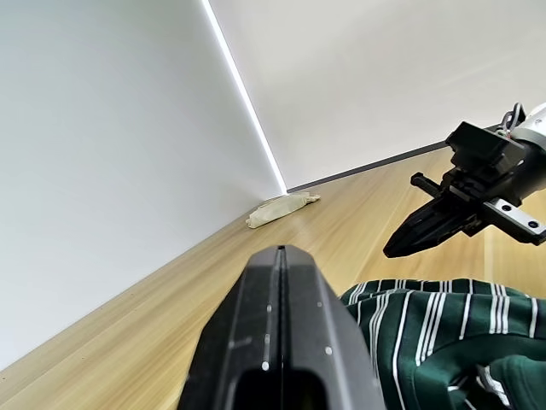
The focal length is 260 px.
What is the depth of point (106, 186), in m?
0.65
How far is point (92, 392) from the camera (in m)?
0.33
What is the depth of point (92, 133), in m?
0.64
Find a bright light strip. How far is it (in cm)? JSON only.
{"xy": [243, 95], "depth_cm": 97.3}
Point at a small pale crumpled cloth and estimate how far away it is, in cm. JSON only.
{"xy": [281, 208], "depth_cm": 77.1}
